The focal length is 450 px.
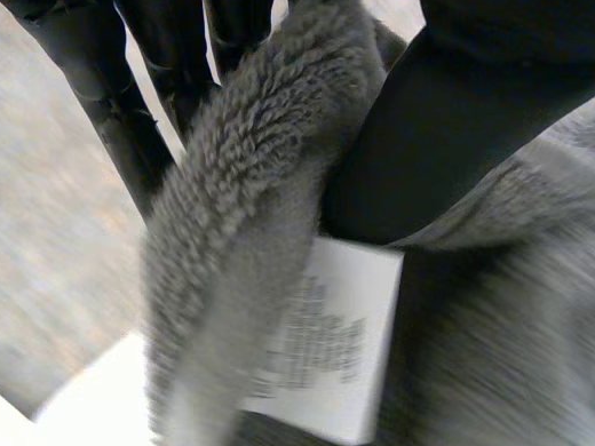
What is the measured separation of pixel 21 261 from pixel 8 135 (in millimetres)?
162

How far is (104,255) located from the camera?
2.046 feet

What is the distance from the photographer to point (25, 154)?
0.580 metres

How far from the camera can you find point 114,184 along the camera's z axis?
0.617 metres

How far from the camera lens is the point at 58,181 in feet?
1.952

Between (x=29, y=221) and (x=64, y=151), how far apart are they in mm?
103

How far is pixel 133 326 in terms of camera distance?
64.9 cm

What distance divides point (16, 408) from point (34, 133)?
370 millimetres

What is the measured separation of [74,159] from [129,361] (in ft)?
0.902

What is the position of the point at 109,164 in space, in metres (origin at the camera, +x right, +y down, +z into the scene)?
(-0.254, -0.079, 0.611)

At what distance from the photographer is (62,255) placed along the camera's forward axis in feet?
1.990

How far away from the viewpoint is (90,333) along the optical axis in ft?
2.066

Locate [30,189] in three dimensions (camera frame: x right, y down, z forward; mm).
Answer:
(-346, -44, 586)

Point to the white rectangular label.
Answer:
(326, 345)

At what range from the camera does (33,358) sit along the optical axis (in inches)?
24.03
